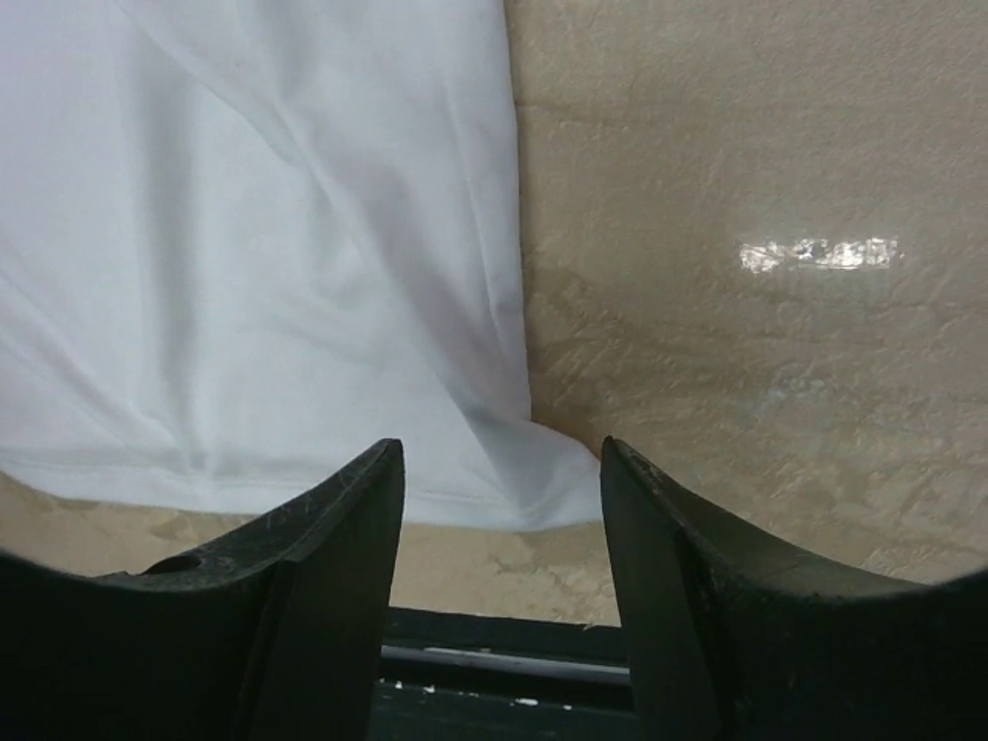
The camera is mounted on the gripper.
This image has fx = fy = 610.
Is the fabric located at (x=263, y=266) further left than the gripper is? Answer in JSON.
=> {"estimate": true}
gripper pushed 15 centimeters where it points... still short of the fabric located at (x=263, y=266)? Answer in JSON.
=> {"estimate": false}
